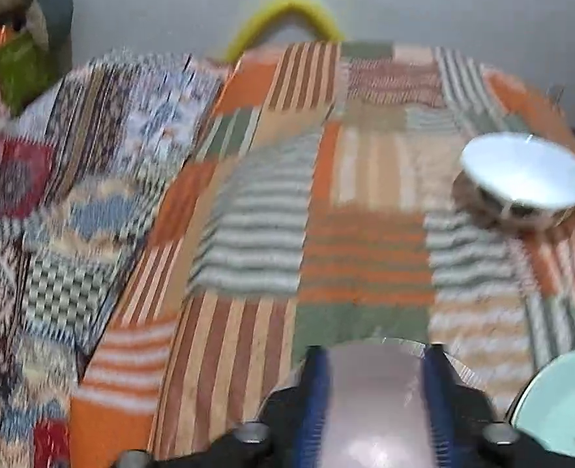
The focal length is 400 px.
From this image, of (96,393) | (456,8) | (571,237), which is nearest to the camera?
(96,393)

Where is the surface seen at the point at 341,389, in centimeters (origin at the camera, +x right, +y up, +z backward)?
(3.5, -10.8, -26.5)

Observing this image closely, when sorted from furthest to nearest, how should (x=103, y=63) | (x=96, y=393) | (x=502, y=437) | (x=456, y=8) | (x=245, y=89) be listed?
(x=456, y=8)
(x=103, y=63)
(x=245, y=89)
(x=96, y=393)
(x=502, y=437)

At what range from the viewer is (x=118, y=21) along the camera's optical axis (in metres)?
1.349

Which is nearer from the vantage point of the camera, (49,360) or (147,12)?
(49,360)

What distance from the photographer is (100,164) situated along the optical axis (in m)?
0.759

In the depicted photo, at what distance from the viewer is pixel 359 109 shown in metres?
0.598

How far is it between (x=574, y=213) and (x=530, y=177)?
70mm

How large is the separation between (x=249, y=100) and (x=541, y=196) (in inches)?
20.05

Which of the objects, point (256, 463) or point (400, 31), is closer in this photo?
point (256, 463)

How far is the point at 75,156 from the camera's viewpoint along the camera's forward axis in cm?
76.1

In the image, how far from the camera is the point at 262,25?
138.1 cm

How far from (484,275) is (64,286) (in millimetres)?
535

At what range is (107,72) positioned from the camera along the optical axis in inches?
31.53

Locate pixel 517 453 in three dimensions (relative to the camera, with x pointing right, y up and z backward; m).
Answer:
(0.042, -0.042, -0.059)

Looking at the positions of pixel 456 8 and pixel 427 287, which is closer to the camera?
pixel 427 287

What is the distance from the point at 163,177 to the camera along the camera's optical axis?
616mm

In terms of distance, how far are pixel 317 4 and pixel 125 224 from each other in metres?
1.179

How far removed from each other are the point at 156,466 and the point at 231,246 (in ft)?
1.022

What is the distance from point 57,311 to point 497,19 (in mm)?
1748

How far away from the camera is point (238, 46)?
1445 millimetres

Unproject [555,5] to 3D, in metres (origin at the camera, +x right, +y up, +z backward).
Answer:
(1.080, 1.029, -1.237)

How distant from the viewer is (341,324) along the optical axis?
0.313 meters
